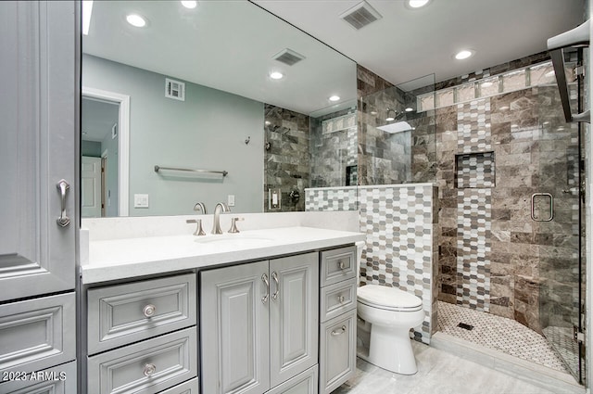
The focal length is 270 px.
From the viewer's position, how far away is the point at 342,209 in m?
2.51

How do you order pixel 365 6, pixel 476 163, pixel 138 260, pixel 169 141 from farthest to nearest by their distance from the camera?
pixel 476 163
pixel 365 6
pixel 169 141
pixel 138 260

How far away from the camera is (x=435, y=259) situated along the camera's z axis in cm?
229

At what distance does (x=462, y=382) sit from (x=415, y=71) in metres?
2.68

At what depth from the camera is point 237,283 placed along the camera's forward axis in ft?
3.75

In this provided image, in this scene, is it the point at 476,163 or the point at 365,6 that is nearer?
the point at 365,6

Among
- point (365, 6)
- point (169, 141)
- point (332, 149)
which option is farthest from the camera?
point (332, 149)

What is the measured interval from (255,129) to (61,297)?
4.71 ft

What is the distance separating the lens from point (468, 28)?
2.10 m

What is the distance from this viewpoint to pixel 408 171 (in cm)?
284

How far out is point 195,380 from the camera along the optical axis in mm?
1027

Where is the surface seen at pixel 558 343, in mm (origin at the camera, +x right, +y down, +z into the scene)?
(1868, 1045, 1956)

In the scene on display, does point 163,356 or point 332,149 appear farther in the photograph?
point 332,149

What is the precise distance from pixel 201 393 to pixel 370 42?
101 inches

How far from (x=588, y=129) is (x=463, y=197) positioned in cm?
150

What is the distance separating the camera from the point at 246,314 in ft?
3.83

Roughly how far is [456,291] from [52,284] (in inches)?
133

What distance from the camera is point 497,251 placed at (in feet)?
9.02

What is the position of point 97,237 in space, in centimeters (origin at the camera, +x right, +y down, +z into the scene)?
(-98, 20, 135)

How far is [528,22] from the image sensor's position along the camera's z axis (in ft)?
6.68

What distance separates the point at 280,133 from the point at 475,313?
2.65m

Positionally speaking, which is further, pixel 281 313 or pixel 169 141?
pixel 169 141

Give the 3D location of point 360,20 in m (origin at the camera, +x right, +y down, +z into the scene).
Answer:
(0.47, -1.29, 2.00)
